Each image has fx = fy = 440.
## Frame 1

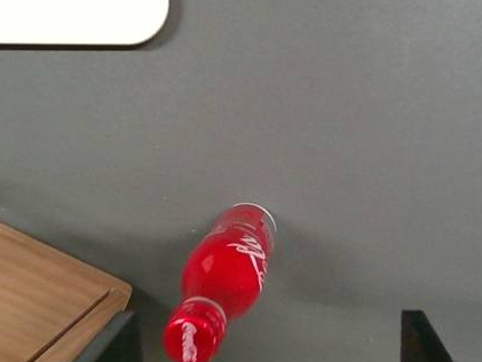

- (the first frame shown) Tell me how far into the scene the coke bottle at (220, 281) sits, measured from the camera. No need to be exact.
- Looks like 268 mm.
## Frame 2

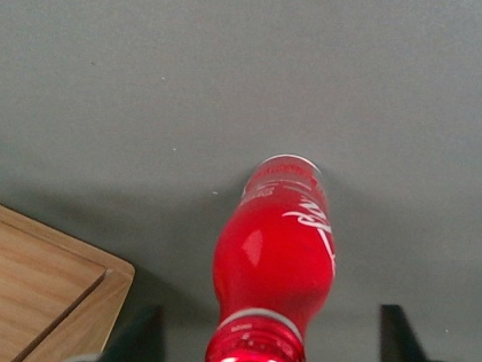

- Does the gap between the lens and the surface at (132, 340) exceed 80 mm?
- yes
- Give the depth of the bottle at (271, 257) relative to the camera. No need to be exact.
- The depth is 162 mm.
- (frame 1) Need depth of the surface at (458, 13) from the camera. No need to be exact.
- Maybe 332 mm.
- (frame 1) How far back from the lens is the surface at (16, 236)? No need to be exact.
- It's about 396 mm away.
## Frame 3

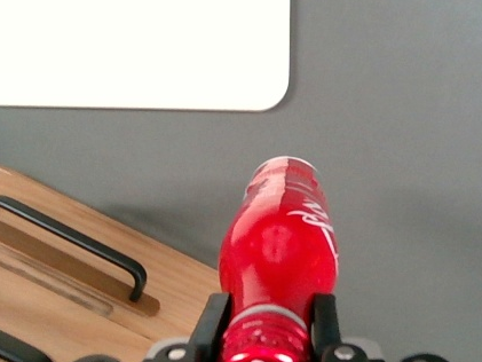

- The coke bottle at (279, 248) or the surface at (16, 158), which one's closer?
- The coke bottle at (279, 248) is closer to the camera.
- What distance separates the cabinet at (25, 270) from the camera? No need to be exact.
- Approximately 419 mm.
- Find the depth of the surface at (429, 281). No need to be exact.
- Somewhere near 506 mm.
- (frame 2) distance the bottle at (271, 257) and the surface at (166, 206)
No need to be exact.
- It's about 154 mm.
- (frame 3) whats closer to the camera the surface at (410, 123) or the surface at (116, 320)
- Going with the surface at (116, 320).
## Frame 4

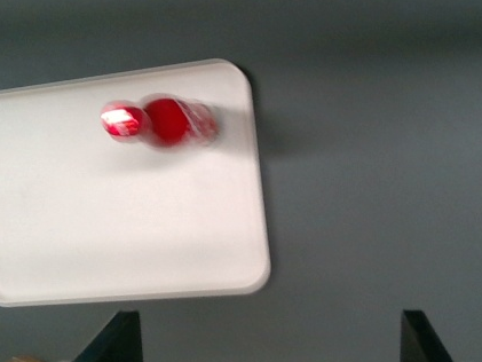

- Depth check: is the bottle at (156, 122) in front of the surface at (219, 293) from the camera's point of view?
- yes
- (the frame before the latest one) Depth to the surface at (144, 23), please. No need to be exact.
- The depth is 497 mm.
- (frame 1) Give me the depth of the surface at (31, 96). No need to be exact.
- Around 392 mm.
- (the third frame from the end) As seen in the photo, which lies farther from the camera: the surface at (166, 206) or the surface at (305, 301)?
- The surface at (166, 206) is further.
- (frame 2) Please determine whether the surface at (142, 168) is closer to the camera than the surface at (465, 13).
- no
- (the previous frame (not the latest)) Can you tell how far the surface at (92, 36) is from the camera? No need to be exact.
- About 510 mm.
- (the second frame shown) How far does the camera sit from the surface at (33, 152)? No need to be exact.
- Approximately 305 mm.
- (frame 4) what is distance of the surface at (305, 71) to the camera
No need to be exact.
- I'd say 488 mm.
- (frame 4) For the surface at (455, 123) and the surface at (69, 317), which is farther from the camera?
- The surface at (69, 317) is the farther one.
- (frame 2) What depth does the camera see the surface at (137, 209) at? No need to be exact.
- Close to 307 mm.
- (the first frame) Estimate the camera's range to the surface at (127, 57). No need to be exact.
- It's roughly 375 mm from the lens.
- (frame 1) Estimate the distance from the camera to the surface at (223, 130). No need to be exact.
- About 375 mm from the camera.
